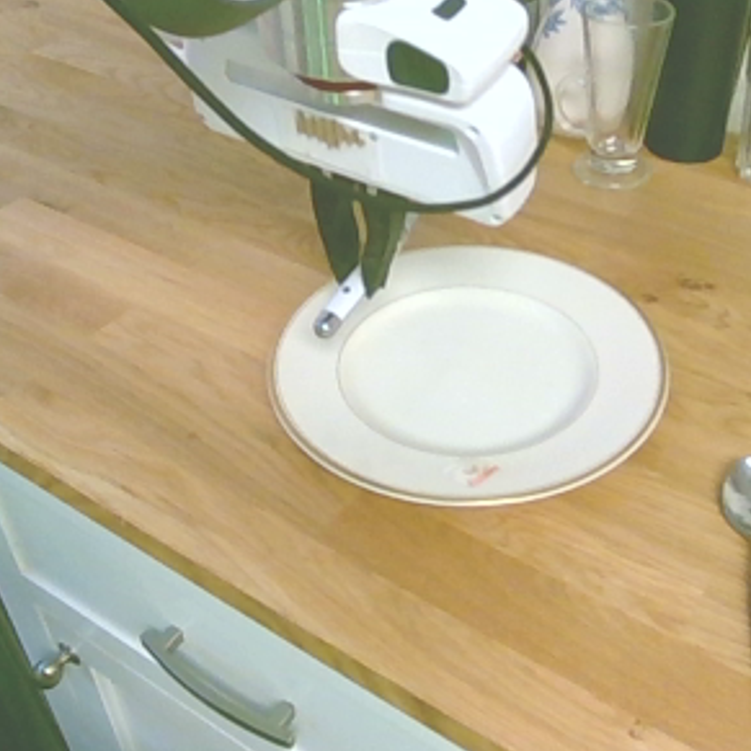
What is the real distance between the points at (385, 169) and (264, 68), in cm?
8.2
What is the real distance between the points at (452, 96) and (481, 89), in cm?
1.3
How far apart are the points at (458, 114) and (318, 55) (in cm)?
6.9
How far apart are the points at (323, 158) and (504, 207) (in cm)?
10.8
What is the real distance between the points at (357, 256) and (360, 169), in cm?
8.4
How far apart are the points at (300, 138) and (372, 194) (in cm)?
4.9
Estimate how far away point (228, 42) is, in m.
0.527
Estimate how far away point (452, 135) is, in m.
0.497
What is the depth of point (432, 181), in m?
0.520
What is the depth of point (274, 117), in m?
0.547
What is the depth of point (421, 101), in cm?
47.6
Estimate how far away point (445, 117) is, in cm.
48.0
